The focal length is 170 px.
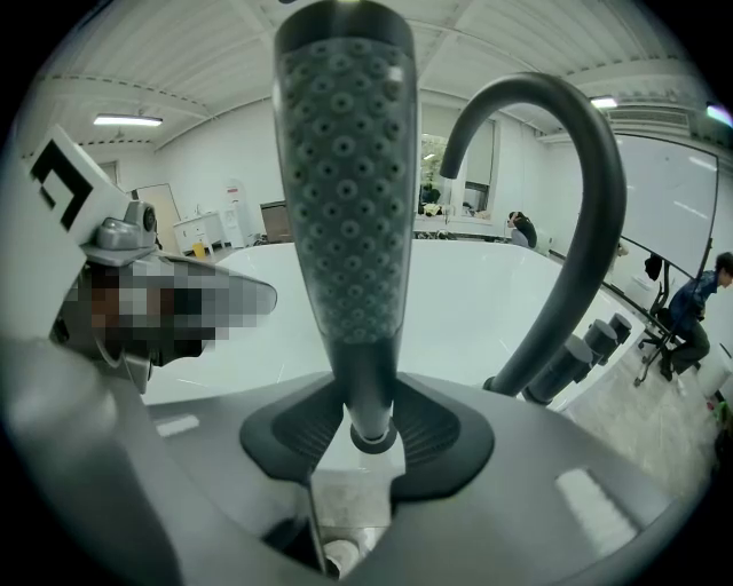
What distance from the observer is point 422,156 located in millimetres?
2555

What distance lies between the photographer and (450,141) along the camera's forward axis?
151 mm

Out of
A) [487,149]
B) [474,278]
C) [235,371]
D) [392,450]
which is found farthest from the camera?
[487,149]

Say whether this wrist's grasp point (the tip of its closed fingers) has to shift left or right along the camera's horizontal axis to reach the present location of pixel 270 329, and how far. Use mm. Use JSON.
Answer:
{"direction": "left", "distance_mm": 437}

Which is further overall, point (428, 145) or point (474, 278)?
point (428, 145)

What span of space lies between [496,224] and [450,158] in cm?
389.1

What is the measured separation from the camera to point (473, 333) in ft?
2.65

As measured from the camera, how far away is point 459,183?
2678mm

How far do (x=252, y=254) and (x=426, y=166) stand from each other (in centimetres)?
325.7

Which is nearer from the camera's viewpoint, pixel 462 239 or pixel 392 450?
pixel 392 450

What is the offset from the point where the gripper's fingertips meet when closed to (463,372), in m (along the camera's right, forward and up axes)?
(0.414, 0.551, -0.309)

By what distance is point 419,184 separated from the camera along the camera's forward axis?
2.83m

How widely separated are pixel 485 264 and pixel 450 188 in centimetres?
299.2

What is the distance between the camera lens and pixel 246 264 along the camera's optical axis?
0.67m

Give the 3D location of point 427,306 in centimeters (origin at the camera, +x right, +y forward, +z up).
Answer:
(27.7, 80.1, -8.0)

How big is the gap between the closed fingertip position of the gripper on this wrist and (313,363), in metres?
0.67

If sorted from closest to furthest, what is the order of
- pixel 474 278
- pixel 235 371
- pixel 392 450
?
pixel 392 450
pixel 235 371
pixel 474 278

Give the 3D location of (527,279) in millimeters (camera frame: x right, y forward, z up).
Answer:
(765, 669, 46)

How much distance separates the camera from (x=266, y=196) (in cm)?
259.2

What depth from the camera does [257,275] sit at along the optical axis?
0.69m

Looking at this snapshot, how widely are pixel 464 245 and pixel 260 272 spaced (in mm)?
935

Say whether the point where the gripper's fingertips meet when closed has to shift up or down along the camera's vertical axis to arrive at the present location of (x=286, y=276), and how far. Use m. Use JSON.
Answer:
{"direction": "up", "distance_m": 0.110}

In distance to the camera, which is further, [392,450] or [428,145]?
[428,145]

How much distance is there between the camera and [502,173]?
2455 mm

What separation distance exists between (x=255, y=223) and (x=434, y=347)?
3.51 metres

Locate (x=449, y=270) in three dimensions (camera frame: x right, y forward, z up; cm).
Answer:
(36.9, 75.6, 8.6)

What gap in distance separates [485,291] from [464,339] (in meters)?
0.26
